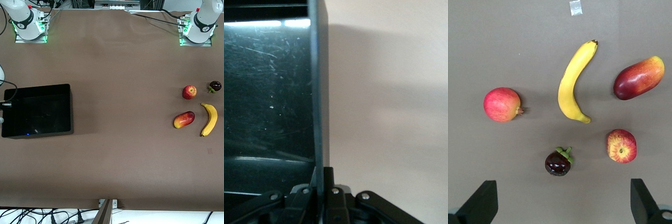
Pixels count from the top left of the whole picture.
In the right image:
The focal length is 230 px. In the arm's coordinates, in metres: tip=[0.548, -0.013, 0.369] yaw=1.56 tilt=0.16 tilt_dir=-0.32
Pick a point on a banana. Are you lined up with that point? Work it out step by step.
Banana: at (573, 81)
Spot straight below the gripper: (582, 86)
Error right in the image ≈ -0.020 m
Error up in the image ≈ 0.018 m
Image right, in the arm's axes = (cos(yaw), sin(yaw)) = (cos(1.56), sin(1.56)) = (0.011, 1.000)
Image up, in the arm's axes = (-sin(yaw), cos(yaw)) = (-1.000, 0.011)
Move = error right × image right + error up × image up = -0.020 × (0.011, 1.000) + 0.018 × (-1.000, 0.011) = (-0.018, -0.020) m
Goal = tip + move = (0.548, -0.013) + (-0.018, -0.020) = (0.530, -0.033) m
Length of the move = √((-0.018)² + (-0.020)²) = 0.027 m
Lined up (within 0.02 m)? 0.027 ≥ 0.02, so no
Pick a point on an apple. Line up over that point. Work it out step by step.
Apple: at (622, 146)
Spot straight below the gripper: (582, 86)
Error right in the image ≈ 0.085 m
Error up in the image ≈ -0.120 m
Image right, in the arm's axes = (cos(yaw), sin(yaw)) = (cos(1.56), sin(1.56)) = (0.011, 1.000)
Image up, in the arm's axes = (-sin(yaw), cos(yaw)) = (-1.000, 0.011)
Move = error right × image right + error up × image up = 0.085 × (0.011, 1.000) + (-0.120) × (-1.000, 0.011) = (0.121, 0.084) m
Goal = tip + move = (0.548, -0.013) + (0.121, 0.084) = (0.669, 0.071) m
Length of the move = √(0.121² + 0.084²) = 0.147 m
Already lined up (within 0.02 m)? 0.147 ≥ 0.02, so no
